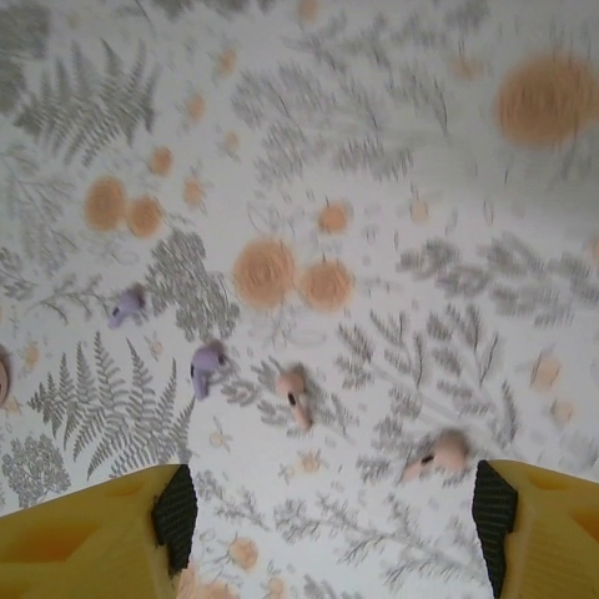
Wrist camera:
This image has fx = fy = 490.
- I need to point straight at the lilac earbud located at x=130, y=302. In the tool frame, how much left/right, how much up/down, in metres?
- 0.131 metres to the left, 0.066 metres down.
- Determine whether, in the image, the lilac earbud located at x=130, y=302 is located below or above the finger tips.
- Above.
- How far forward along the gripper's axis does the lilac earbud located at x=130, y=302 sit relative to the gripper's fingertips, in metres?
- 0.221 metres.
